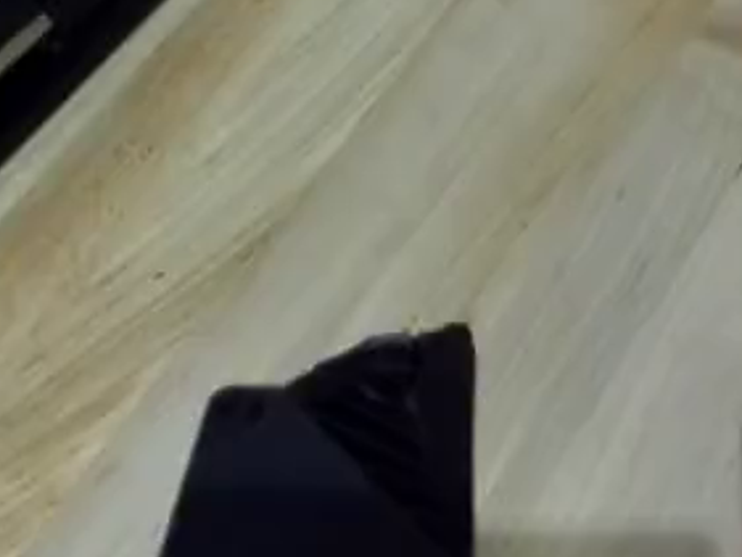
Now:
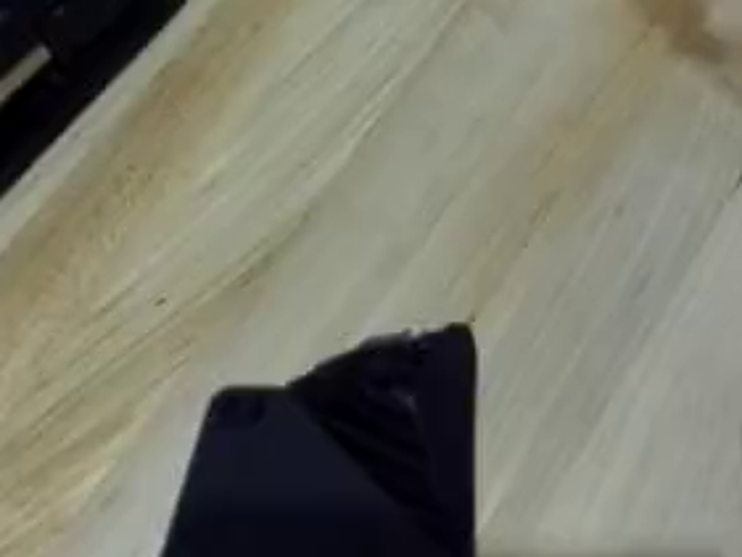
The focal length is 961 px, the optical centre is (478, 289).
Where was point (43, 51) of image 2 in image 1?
[45, 20]
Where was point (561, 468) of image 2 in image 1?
[557, 450]
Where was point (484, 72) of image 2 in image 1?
[488, 51]
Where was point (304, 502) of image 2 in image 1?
on the gripper
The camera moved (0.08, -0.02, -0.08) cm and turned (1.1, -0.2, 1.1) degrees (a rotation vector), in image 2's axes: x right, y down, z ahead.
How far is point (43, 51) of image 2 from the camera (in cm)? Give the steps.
Same point in image 1: (45, 20)
Lens distortion: small
Corrected for the turn = (45, 20) rotated by (-1.1, 0.2, -1.1) degrees = (46, 48)
Disparity in x = 46 − 43 = 3 px, too small to triangulate
Depth by eye ≈ 37.0 cm
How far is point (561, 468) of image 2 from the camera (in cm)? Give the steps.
Same point in image 1: (557, 450)
Lens distortion: small
Corrected for the turn = (557, 450) rotated by (-1.1, 0.2, -1.1) degrees = (564, 467)
Disparity in x = 564 − 561 = 3 px, too small to triangulate
Depth by eye ≈ 33.5 cm
